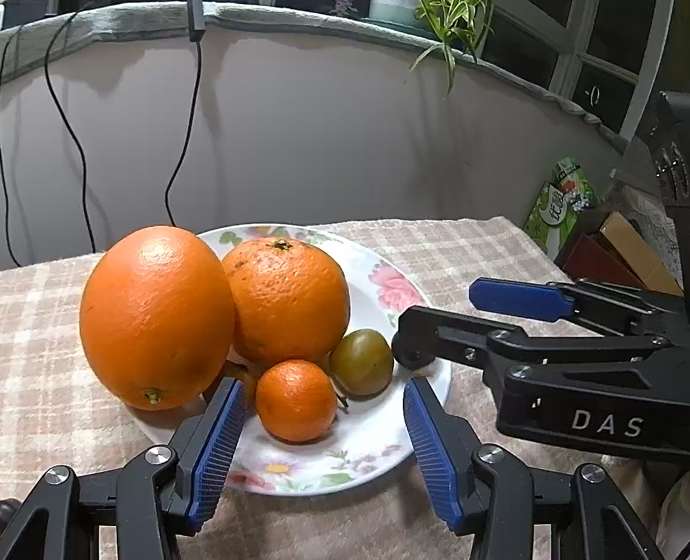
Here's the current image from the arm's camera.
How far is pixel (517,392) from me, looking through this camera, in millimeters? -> 85 mm
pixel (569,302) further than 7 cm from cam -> Yes
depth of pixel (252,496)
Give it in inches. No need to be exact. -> 5 in
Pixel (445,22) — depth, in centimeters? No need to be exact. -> 31 cm
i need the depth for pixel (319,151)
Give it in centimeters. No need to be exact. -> 47 cm
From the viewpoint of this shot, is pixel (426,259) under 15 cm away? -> No
